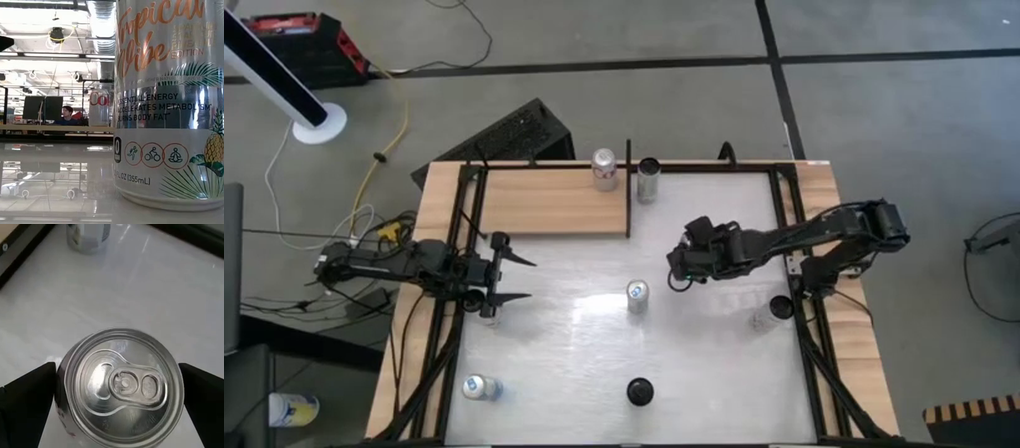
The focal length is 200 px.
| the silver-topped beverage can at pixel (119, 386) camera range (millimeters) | 87 |
